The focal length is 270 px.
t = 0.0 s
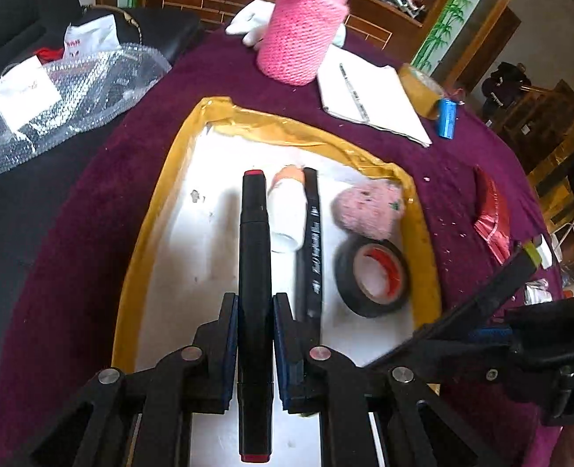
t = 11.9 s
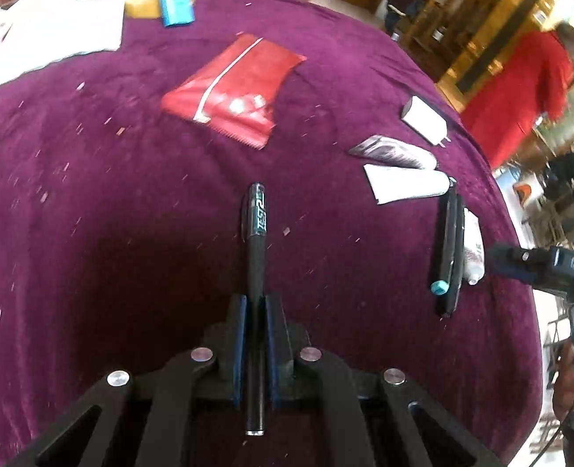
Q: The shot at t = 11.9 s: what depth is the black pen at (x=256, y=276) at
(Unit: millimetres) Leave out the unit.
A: 126
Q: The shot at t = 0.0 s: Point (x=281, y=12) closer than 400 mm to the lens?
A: yes
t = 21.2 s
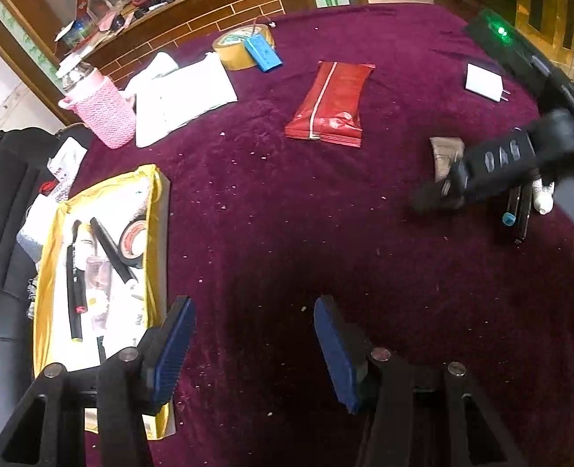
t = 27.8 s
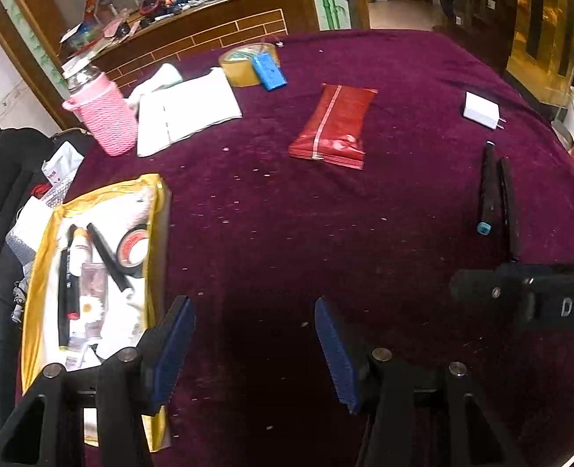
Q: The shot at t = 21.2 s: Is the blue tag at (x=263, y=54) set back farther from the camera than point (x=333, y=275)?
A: yes
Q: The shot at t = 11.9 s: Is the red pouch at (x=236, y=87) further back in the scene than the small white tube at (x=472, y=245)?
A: no
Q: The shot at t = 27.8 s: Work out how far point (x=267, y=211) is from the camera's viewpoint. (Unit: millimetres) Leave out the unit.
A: 280
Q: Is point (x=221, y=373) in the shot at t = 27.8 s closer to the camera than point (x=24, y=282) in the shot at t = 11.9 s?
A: no
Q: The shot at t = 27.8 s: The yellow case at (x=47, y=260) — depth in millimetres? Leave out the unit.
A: 251
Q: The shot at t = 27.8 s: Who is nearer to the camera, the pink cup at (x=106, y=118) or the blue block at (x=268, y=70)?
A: pink cup
